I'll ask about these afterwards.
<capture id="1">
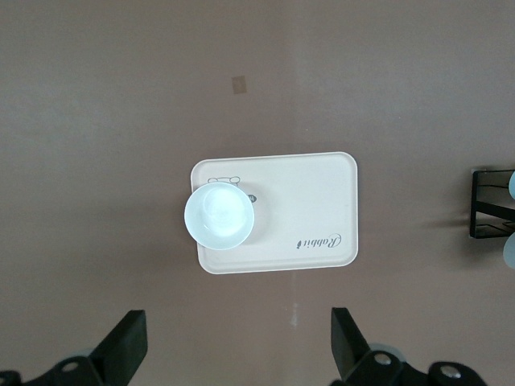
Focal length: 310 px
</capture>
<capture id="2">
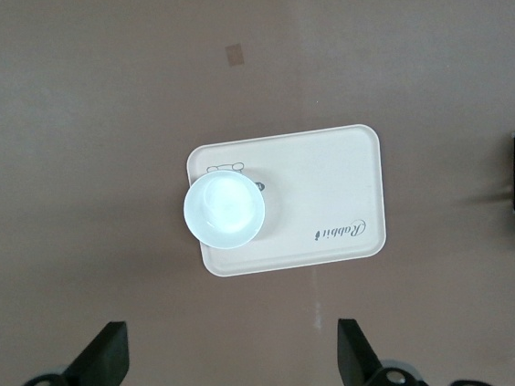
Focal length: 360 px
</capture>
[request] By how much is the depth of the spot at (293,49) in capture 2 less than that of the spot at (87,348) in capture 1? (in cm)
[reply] 9.6 cm.
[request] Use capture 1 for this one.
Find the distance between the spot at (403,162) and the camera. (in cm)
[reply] 58.1 cm.
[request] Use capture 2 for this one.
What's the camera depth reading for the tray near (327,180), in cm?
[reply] 57.5 cm.
